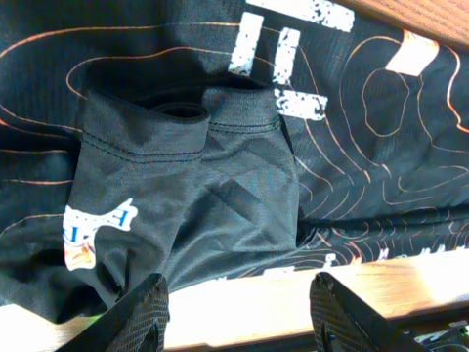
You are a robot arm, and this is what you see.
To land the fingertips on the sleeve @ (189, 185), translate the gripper 23 millimeters left, 4 millimeters up and 60 millimeters forward.
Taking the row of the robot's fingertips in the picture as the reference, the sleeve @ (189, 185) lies above it.
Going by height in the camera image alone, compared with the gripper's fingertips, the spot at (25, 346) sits lower.
